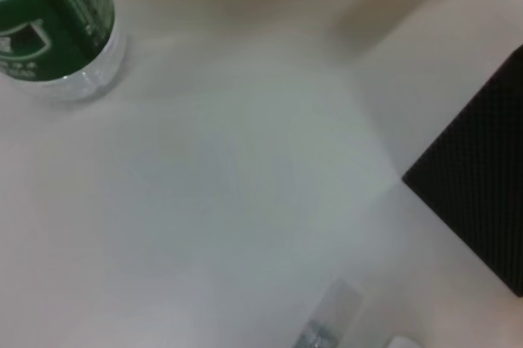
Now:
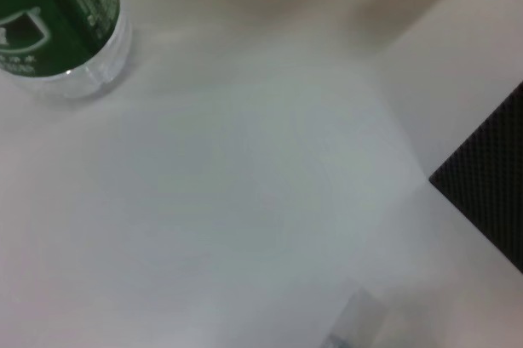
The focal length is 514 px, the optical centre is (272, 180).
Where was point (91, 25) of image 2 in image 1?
[89, 34]
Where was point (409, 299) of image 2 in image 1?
[382, 288]
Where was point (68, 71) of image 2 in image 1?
[65, 77]
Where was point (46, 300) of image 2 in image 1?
[45, 290]
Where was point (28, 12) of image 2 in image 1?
[32, 23]
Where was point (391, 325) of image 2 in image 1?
[366, 312]
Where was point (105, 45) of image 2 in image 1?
[101, 52]
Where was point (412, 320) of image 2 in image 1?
[385, 307]
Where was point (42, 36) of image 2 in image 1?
[43, 44]
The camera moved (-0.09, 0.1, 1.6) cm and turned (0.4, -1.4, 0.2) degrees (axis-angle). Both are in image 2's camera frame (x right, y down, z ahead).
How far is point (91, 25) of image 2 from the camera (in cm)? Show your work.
Match in image 1: (89, 34)
Lens distortion: small
Without the rotation = (89, 34) rotated by (-0.4, 1.4, -0.2) degrees = (103, 40)
Shift in y = 40 - 25 = 15 px
Pixels from centre = 40 - 180 = -140 px
Depth = (focal length * move down - pixels from centre * move ahead) / shift = (514 * 0.1 - (-140) * 1.6) / 15 = (51.4 - (-224)) / 15 = 275.4 / 15 = 18.4 cm
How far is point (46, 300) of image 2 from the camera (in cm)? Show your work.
Match in image 1: (45, 290)
Lens distortion: small
Without the rotation = (45, 290) rotated by (-0.4, 1.4, -0.2) degrees = (60, 293)
Shift in x = 60 - 46 = 14 px
Pixels from centre = 60 - 272 = -212 px
Depth = (focal length * move right - pixels from centre * move ahead) / shift = (514 * (-0.09) - (-212) * 1.6) / 14 = (-46.26 - (-339.2)) / 14 = 292.94 / 14 = 20.9 cm
